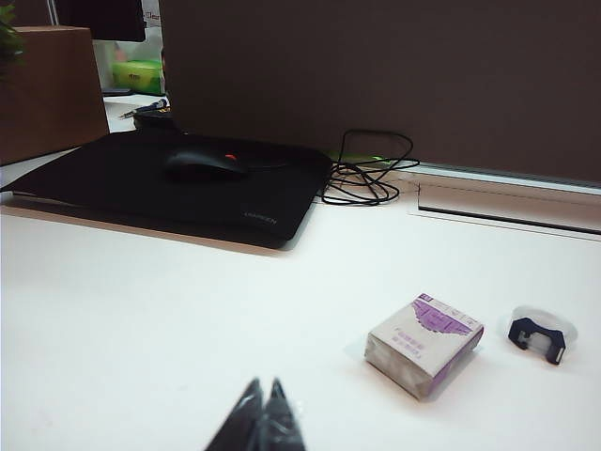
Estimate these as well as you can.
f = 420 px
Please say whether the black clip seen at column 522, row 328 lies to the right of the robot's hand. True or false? True
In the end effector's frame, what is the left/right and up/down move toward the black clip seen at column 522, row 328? Right: 0.175 m, down: 0.153 m
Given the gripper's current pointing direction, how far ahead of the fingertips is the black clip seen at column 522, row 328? Approx. 0.192 m
